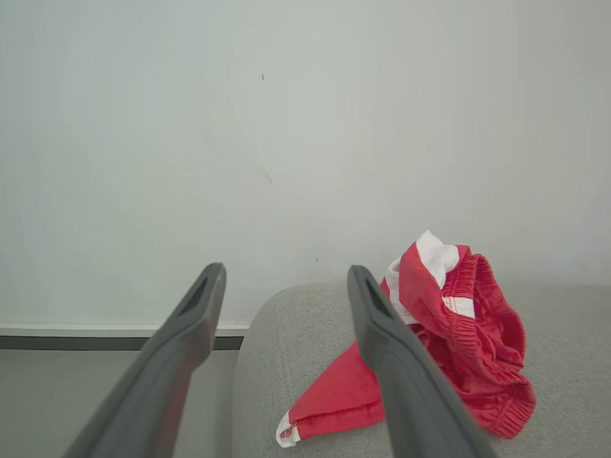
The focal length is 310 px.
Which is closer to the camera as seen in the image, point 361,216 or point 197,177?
point 197,177

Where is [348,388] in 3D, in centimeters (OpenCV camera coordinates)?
(3.4, 12.9, 24.1)

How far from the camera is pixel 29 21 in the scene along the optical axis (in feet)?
1.406

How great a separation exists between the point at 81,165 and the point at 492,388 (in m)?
0.638

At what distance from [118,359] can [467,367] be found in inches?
27.56

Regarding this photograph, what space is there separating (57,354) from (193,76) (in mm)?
644

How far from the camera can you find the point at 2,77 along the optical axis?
444mm

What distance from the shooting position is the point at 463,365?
22.8cm

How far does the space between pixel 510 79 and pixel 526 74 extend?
0.033m

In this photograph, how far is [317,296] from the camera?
394 mm

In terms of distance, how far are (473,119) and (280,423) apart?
0.635m

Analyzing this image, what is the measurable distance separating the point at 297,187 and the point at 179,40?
302mm

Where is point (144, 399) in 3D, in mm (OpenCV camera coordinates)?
(-32, 33, 56)

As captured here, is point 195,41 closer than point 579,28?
Yes

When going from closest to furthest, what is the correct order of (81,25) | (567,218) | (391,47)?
(81,25) < (391,47) < (567,218)

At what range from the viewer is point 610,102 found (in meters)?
0.659

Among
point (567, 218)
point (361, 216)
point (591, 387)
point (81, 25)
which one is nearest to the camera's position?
point (591, 387)

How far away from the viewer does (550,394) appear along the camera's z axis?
0.258 metres

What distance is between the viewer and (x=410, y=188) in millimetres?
656

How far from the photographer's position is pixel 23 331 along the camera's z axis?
589 millimetres

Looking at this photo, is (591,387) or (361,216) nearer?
(591,387)

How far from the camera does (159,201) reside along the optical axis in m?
0.563

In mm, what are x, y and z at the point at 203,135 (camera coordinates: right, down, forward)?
(-177, -160, 538)
